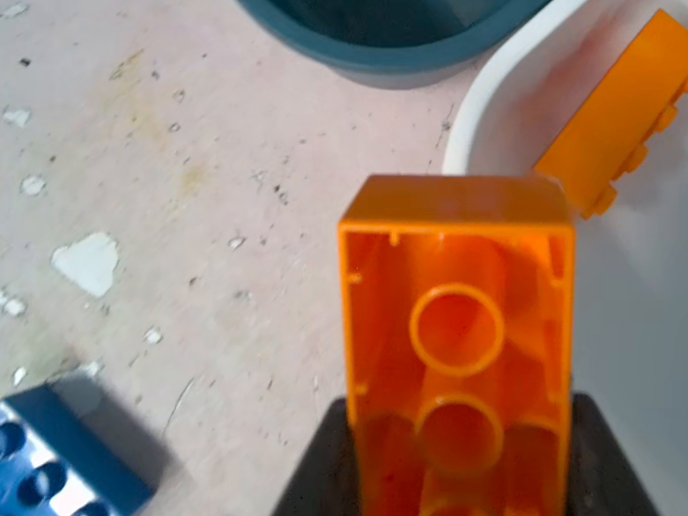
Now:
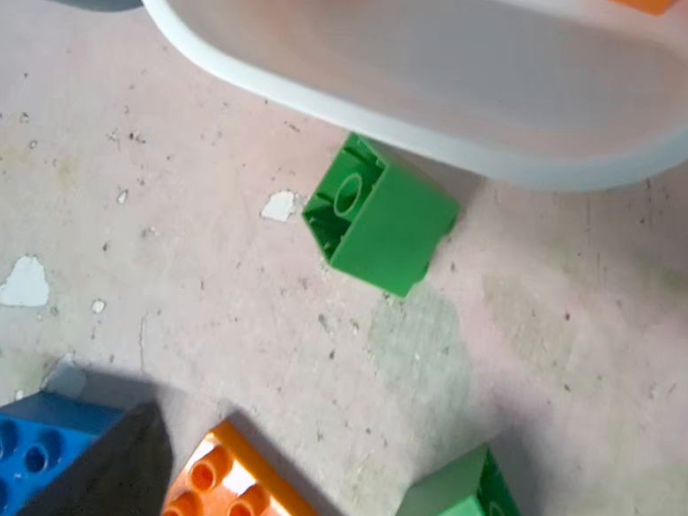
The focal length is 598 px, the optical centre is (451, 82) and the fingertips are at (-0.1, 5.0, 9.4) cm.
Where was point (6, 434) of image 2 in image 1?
[10, 437]
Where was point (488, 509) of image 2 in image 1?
out of view
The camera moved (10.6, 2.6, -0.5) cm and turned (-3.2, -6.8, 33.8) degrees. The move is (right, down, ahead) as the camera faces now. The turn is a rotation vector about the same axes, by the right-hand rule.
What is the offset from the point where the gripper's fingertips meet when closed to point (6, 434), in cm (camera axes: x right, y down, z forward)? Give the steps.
Match in image 1: (10, 437)
Lens distortion: small
Corrected for the turn = (10, 437) rotated by (3.2, 6.8, -33.8) degrees = (352, 525)
Shift in x = 352 - 6 = 346 px
Pixels from centre = 352 - 451 = -99 px
Depth = (focal length · move right - pixels from centre · move ahead) / shift = (598 · 10.6 - (-99) · (-0.5)) / 346 = (6338.8 - 49.5) / 346 = 6289.3 / 346 = 18.2 cm
Right of the camera ≈ -13.7 cm
Down from the camera ≈ 10.1 cm
From the fingertips = (right, down, depth) - fingertips = (-13.7, 10.1, 18.2) - (-0.1, 5.0, 9.4) = (-13.6, 5.1, 8.8) cm
Between the fingers? no
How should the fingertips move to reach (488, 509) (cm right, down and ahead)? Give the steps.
Match in image 1: out of view, so can't triangulate
Depth ≈ 15.5 cm
Right of the camera ≈ 0.9 cm
Down from the camera ≈ 10.4 cm
From the fingertips = (right, down, depth) - fingertips = (0.9, 10.4, 15.5) - (-0.1, 5.0, 9.4) = (1.0, 5.4, 6.1) cm
Between the fingers? no
